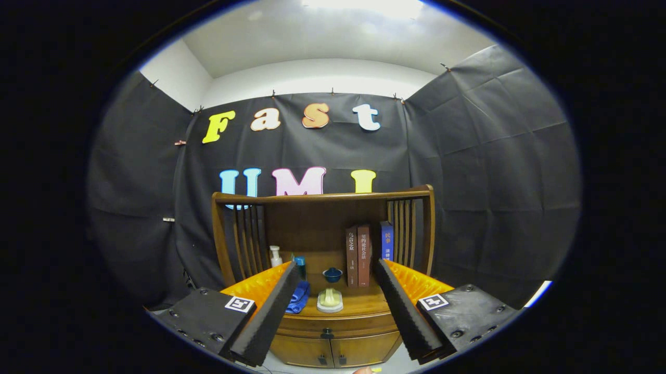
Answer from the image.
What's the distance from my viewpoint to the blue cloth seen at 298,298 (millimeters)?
393 mm.

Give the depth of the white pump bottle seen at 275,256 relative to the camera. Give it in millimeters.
575 mm.

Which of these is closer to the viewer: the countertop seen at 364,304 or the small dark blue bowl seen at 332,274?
The countertop.

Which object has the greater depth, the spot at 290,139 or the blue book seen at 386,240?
The spot at 290,139.

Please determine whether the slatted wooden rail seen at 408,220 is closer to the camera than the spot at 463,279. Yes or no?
Yes.

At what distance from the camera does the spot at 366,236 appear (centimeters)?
54.4 cm.

